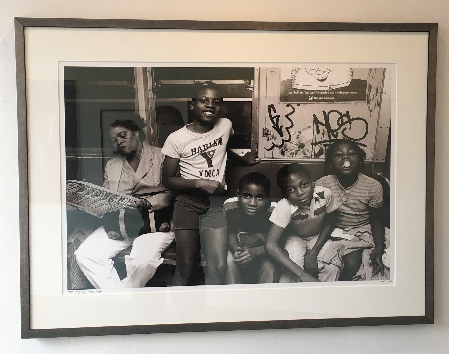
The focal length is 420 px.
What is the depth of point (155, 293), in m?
0.789
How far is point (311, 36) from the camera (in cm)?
79.8
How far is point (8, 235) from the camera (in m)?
0.795
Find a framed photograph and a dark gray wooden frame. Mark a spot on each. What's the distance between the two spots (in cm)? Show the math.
Framed photograph: pixel (222, 175), depth ≈ 78.9 cm
Dark gray wooden frame: pixel (247, 27), depth ≈ 78.8 cm
Offset across the image ≈ 28.3 cm
Depth offset = 78.9 − 78.8 = 0.1 cm
Straight-line distance = √(offset across the image² + depth offset²) = √(28.3² + 0.1²) = 28.3 cm
